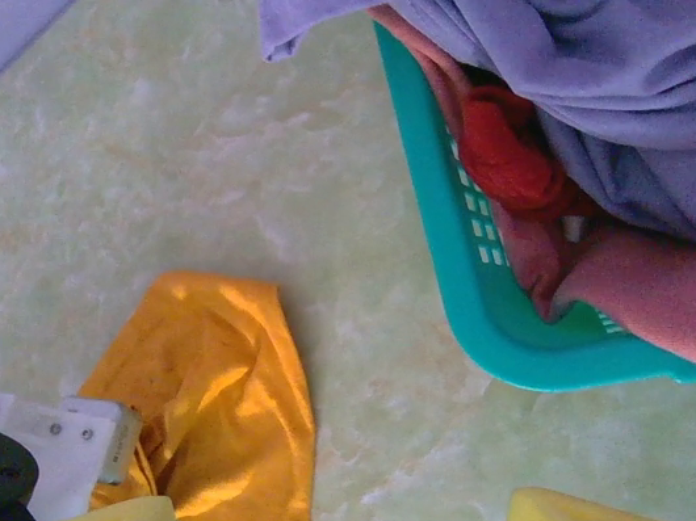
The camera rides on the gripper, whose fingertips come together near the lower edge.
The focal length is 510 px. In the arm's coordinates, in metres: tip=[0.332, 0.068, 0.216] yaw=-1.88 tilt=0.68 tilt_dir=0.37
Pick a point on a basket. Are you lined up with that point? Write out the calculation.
Basket: pixel (460, 309)
Going straight down, the gripper lands at: (513, 407)
Error right in the image ~ 0.001 m
Error up in the image ~ 0.044 m
Image right, in the arm's axes = (cos(yaw), sin(yaw)) = (cos(-1.88), sin(-1.88)) = (-0.304, -0.953)
Image up, in the arm's axes = (-sin(yaw), cos(yaw)) = (0.953, -0.304)
Move = error right * image right + error up * image up = 0.001 * (-0.304, -0.953) + 0.044 * (0.953, -0.304) = (0.042, -0.014) m
Goal = tip + move = (0.332, 0.068) + (0.042, -0.014) = (0.374, 0.054) m
Distance to move = sqrt(0.042**2 + (-0.014)**2) = 0.044 m
Lined up (within 0.02 m)? 0.044 >= 0.02, so no
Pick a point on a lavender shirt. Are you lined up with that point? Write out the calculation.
Lavender shirt: pixel (591, 92)
Going straight down, the gripper lands at: (513, 407)
Error right in the image ~ 0.046 m
Error up in the image ~ 0.107 m
Image right, in the arm's axes = (cos(yaw), sin(yaw)) = (cos(-1.88), sin(-1.88)) = (-0.304, -0.953)
Image up, in the arm's axes = (-sin(yaw), cos(yaw)) = (0.953, -0.304)
Move = error right * image right + error up * image up = 0.046 * (-0.304, -0.953) + 0.107 * (0.953, -0.304) = (0.088, -0.076) m
Goal = tip + move = (0.332, 0.068) + (0.088, -0.076) = (0.420, -0.008) m
Distance to move = sqrt(0.088**2 + (-0.076)**2) = 0.116 m
Lined up (within 0.02 m)? 0.116 >= 0.02, so no
